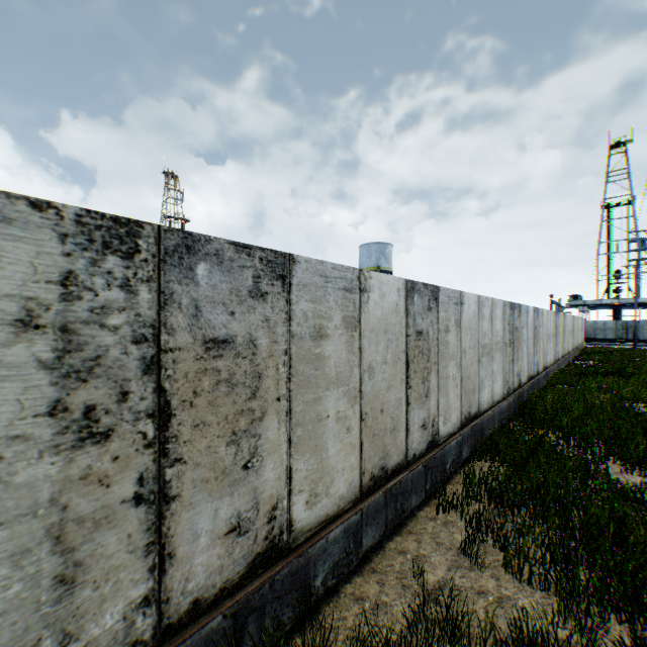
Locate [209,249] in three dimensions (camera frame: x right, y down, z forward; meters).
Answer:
(-0.90, -0.59, 2.56)

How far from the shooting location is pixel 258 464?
2912 mm

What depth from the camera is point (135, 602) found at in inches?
85.1

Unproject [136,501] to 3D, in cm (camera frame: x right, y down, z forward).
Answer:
(-125, 119, 217)

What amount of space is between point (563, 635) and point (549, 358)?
54.4 feet

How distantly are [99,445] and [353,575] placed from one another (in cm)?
355

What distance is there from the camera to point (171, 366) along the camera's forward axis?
7.66ft

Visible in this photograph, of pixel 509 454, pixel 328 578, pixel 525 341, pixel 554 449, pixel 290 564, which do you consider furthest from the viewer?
pixel 525 341

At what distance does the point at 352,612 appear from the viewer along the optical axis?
3488mm

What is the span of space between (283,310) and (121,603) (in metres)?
2.38

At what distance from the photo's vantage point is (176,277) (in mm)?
2363

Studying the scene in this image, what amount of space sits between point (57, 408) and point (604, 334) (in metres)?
64.7

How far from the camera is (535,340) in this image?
13.7 m

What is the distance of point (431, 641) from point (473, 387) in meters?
5.35

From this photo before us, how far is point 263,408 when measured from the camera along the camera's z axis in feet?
9.70

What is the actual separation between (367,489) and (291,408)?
74.2 inches

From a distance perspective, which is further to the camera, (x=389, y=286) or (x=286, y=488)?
(x=389, y=286)

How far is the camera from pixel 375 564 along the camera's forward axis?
4.18m

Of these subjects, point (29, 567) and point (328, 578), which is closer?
point (29, 567)

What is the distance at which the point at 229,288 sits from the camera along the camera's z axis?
106 inches

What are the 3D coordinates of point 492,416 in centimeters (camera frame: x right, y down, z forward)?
(449, 246, 859)

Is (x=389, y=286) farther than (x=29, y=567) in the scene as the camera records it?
Yes

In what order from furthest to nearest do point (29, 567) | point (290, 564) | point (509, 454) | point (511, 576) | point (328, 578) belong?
point (509, 454)
point (511, 576)
point (328, 578)
point (290, 564)
point (29, 567)
